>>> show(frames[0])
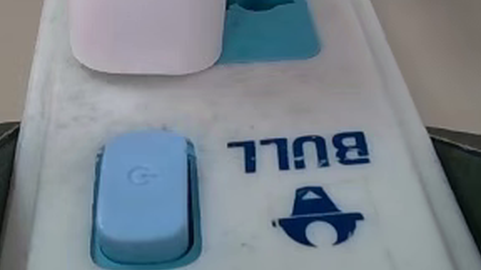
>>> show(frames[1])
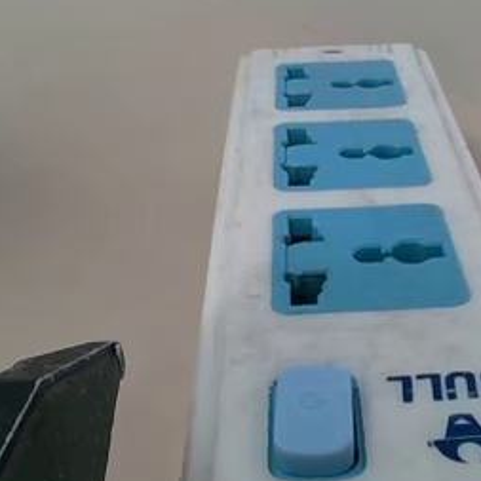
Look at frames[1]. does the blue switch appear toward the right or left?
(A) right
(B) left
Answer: A
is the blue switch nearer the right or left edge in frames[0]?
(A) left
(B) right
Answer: A
